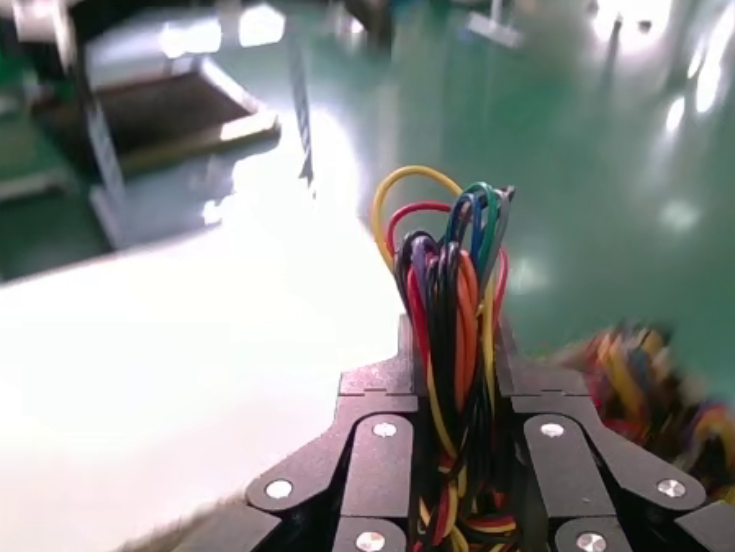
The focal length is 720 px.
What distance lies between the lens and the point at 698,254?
217.8cm

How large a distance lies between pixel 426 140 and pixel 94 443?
2266mm

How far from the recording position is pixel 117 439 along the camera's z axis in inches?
30.15

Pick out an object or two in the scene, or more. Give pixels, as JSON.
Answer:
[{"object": "wires", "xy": [455, 279]}]

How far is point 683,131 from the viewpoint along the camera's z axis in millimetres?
2814

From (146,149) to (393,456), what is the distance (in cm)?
164.8

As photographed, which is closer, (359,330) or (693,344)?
(359,330)

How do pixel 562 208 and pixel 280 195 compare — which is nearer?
pixel 280 195

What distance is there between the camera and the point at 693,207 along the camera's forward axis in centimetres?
238.9

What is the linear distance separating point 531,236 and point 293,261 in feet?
4.760

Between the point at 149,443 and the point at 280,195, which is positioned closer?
the point at 149,443

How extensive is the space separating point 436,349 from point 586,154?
108.43 inches

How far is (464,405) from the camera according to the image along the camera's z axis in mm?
134

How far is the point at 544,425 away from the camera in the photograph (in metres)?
0.111

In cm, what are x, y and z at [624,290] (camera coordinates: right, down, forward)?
(75.8, 4.4, 206.3)

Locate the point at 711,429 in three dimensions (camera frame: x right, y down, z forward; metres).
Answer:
(0.196, 0.087, 0.389)

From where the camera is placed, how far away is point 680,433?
1.312 ft

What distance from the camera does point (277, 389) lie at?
80.6 cm
